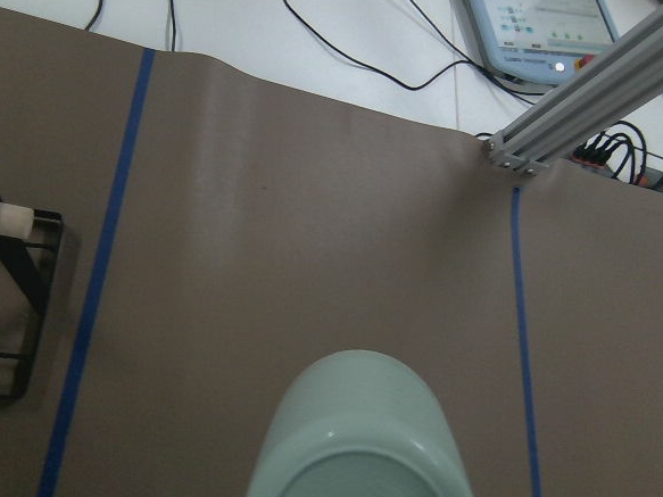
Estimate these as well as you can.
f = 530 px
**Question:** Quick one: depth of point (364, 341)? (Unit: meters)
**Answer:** 0.460

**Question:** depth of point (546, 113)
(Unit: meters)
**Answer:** 0.519

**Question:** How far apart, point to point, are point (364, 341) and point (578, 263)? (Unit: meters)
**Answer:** 0.278

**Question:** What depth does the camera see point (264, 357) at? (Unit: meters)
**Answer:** 0.424

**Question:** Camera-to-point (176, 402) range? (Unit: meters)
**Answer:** 0.389

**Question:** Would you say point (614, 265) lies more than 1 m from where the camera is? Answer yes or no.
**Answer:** No

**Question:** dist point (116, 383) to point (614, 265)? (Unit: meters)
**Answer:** 0.531

